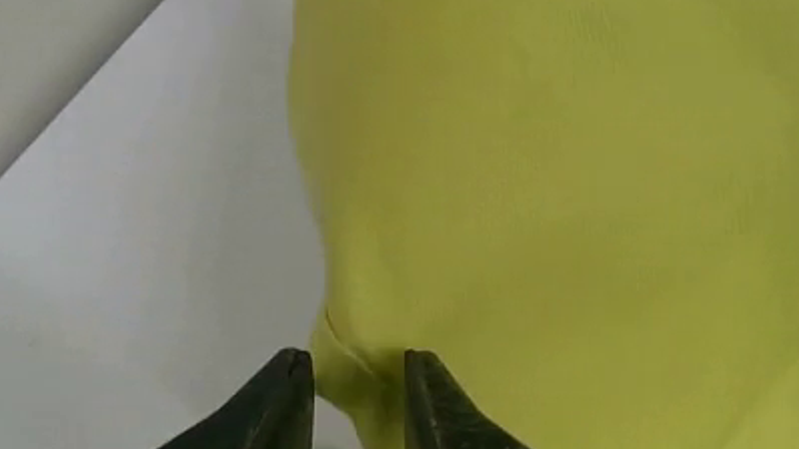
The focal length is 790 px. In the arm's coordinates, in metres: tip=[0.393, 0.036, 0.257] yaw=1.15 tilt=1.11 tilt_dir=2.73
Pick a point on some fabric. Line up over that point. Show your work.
Fabric: pixel (635, 157)
Spot straight below the gripper: (381, 416)
Offset right in the picture ≈ 0.094 m
Offset up in the picture ≈ 0.086 m
Picture right, in the arm's axes = (cos(yaw), sin(yaw)) = (cos(1.15), sin(1.15)) = (0.408, 0.913)
Picture up, in the arm's axes = (-sin(yaw), cos(yaw)) = (-0.913, 0.408)
Move = offset right · picture right + offset up · picture up = 0.094 · (0.408, 0.913) + 0.086 · (-0.913, 0.408) = (-0.040, 0.121) m
Goal = tip + move = (0.393, 0.036) + (-0.040, 0.121) = (0.353, 0.157) m
Length of the move = √((-0.040)² + 0.121²) = 0.127 m
Lined up before the move (within 0.02 m)? 0.127 ≥ 0.02, so no
